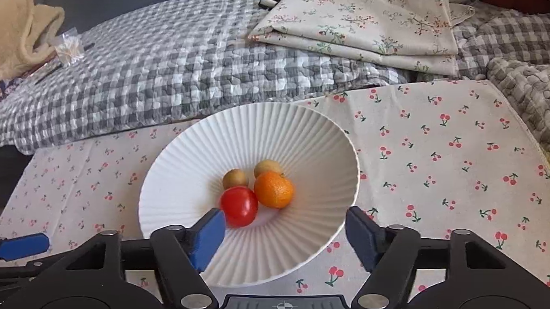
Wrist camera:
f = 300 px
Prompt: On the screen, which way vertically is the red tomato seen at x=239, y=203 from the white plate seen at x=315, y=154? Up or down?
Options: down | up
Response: down

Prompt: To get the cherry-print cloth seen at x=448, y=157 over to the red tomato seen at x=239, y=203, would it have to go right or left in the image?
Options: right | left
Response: left

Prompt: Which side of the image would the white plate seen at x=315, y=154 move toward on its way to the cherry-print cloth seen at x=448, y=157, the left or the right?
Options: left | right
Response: right

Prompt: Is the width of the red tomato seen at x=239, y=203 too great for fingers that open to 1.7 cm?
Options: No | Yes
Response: Yes

